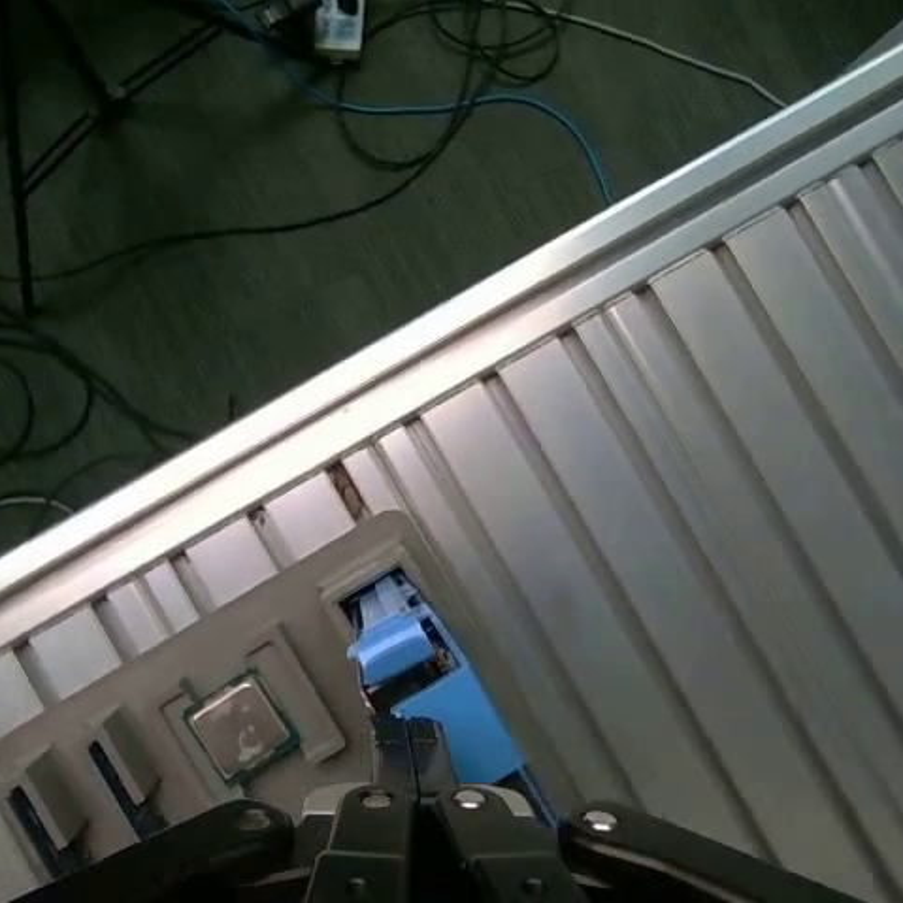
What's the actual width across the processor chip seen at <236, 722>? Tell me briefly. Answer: Something like 35 mm.
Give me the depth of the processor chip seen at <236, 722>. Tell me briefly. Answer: Around 308 mm.
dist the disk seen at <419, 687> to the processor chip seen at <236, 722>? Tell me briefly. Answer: About 161 mm, straight-line.
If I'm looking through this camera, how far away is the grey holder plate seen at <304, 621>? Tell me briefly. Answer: About 322 mm.
